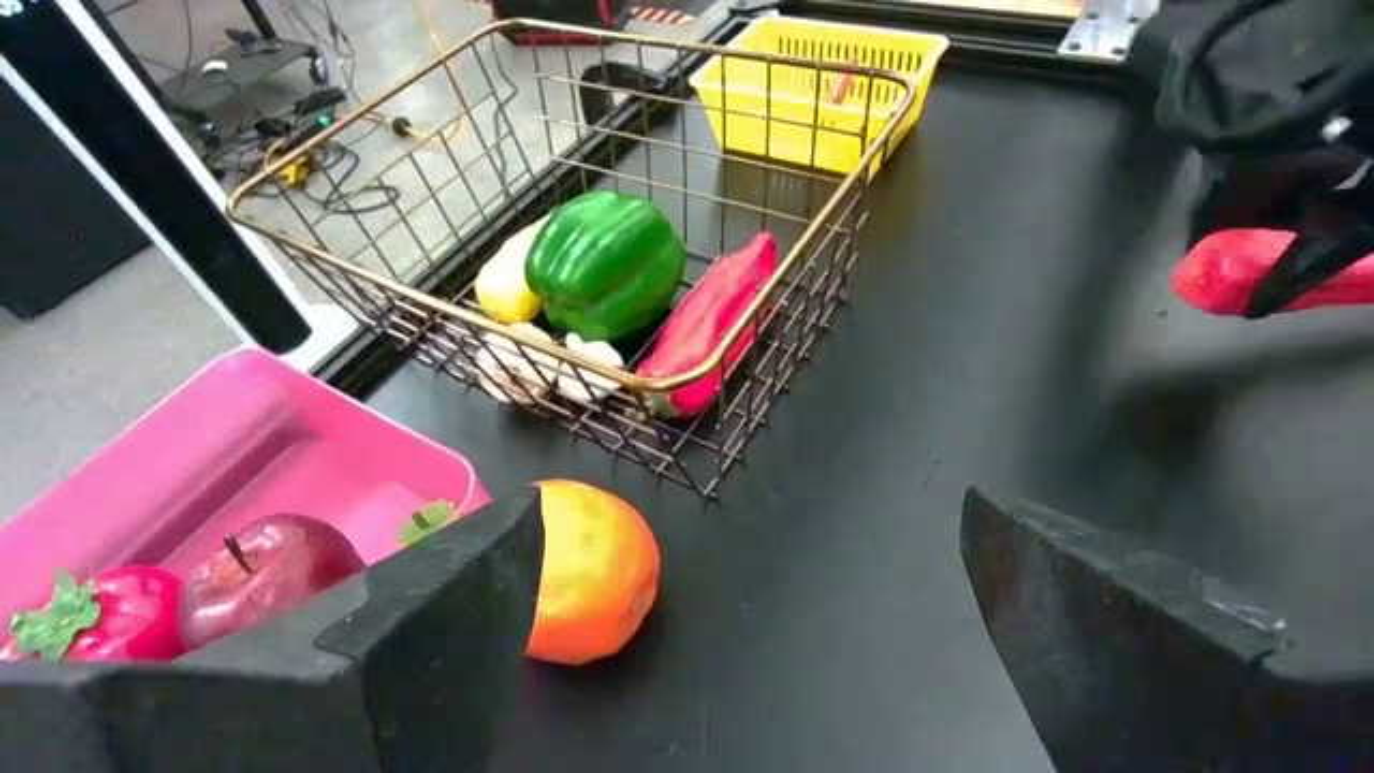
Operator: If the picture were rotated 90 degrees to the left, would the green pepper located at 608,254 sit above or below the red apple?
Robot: above
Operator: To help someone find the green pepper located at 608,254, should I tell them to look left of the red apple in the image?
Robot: no
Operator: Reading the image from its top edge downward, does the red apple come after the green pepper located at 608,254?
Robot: yes
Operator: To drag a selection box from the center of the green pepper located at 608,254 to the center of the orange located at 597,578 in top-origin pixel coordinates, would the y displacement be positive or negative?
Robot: positive
